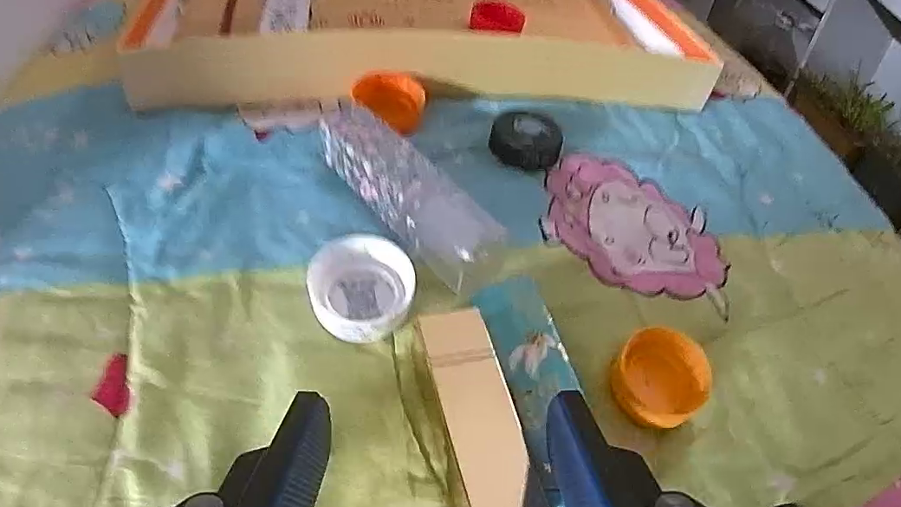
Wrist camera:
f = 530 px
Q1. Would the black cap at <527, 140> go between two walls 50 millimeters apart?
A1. yes

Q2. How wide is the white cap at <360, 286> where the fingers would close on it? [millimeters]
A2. 31 millimeters

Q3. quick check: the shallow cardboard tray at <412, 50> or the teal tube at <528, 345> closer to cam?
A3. the teal tube

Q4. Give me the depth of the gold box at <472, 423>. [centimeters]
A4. 12.2 centimeters

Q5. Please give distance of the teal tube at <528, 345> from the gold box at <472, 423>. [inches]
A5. 1.2 inches

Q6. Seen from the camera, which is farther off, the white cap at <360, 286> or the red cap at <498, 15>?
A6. the red cap

